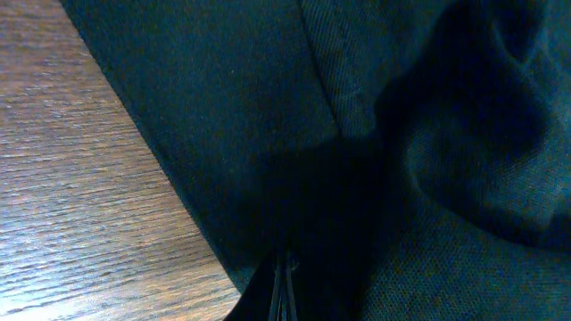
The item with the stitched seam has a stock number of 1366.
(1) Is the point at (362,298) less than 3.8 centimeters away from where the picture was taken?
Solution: no
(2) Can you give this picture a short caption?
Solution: Dark cloth on a wooden surface
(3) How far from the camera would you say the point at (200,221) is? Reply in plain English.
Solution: It's roughly 9.3 centimeters from the lens.
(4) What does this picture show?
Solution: A dark, rumpled piece of cloth with a visible seam lies on a brown wood-grain surface, with a black tip poking in at the bottom edge.
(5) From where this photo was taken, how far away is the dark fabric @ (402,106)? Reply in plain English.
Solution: It's 10.7 centimeters away.
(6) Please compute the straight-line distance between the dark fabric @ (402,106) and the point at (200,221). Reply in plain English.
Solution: Just about 8.2 centimeters.
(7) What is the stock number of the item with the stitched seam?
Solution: Its stock number is 1366.
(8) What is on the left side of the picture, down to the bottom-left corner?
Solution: A brown wood-grain surface
